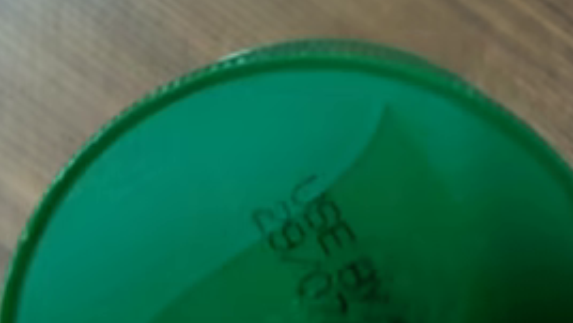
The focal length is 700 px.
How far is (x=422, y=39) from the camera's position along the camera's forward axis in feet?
0.493

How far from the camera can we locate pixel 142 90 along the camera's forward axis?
0.153m

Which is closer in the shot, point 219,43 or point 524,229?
point 524,229

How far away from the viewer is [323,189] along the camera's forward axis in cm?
6.8

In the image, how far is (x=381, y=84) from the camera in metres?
0.067

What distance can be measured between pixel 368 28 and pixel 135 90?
5.3cm

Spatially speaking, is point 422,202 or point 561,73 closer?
point 422,202

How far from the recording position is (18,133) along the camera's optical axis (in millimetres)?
155

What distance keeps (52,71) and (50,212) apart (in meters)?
0.091

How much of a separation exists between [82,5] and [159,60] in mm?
21

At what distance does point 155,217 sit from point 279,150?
0.53 inches

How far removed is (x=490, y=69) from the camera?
151 mm

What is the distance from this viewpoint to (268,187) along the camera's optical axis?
0.222ft

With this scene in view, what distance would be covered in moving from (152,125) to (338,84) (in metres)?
0.018

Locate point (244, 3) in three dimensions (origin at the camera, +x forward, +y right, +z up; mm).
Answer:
(149, -9, 35)

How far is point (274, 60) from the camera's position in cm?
6.7

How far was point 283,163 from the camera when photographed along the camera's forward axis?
0.221 feet

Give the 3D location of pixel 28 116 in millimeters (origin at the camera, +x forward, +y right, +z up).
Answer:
(154, -56, 10)

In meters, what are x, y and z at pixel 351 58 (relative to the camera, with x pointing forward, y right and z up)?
(0.067, 0.006, 0.010)

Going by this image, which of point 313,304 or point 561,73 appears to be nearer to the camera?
point 313,304
